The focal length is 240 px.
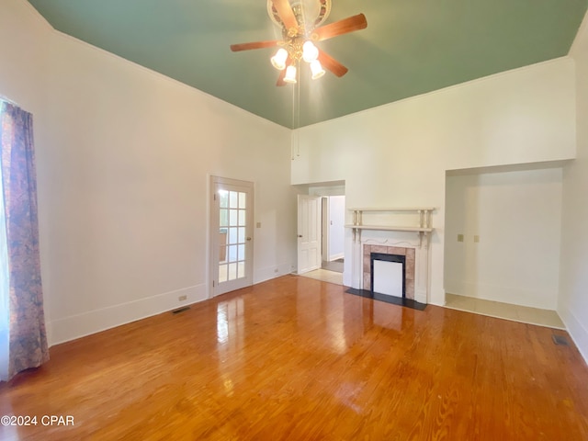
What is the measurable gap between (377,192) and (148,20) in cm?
401

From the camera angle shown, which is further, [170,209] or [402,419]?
[170,209]

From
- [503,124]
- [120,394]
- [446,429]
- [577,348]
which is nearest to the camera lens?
[446,429]

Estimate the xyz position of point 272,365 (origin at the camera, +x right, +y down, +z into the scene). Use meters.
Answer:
(-0.21, 1.40, 2.36)

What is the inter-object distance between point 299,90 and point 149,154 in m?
2.54

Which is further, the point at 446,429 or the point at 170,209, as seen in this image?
the point at 170,209

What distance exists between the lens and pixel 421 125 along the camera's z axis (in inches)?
161

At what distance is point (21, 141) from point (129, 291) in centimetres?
200

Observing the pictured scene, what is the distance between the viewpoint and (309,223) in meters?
6.24

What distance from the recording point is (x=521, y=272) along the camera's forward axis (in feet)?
12.6

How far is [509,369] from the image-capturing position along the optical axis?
231 centimetres

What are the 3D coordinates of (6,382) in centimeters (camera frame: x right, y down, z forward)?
(-243, 137, 206)

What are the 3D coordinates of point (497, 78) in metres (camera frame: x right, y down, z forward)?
(2.89, -2.02, 3.47)

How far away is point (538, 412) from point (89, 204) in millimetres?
4691

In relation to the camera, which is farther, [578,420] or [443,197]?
[443,197]

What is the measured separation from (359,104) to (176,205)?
11.8 feet

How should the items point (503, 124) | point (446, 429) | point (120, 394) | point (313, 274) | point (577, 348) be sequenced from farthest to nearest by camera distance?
point (313, 274) → point (503, 124) → point (577, 348) → point (120, 394) → point (446, 429)

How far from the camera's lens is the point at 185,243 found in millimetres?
3881

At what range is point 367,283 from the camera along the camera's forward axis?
4.61 m

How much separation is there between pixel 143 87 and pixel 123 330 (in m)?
3.22

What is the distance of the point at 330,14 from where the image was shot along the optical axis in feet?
8.20

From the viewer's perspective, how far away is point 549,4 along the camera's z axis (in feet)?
7.70

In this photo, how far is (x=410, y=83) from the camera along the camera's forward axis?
3.72m
